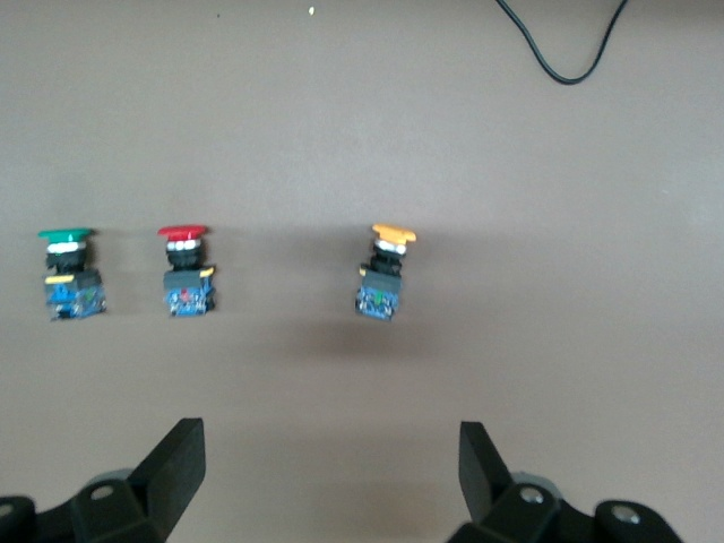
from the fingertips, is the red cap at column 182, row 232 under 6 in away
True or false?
False.
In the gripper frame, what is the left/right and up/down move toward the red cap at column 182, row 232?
5.6 in to the left, then 2.8 in up.
